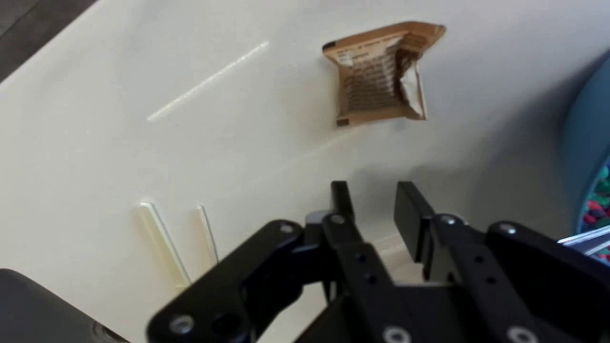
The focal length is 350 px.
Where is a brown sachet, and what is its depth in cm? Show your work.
Location: (374, 78)
Opposite edges: (382, 26), (391, 118)
Span in the image = √((391 − 382)² + (118 − 26)²) = 92 px
True span ≈ 4.6 cm
Depth = focal length × true span / span in the image = 350 × 4.6 / 92 = 17.5 cm
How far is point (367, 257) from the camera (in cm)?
9.7
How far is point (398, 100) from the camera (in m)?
0.186
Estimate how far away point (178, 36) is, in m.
0.174
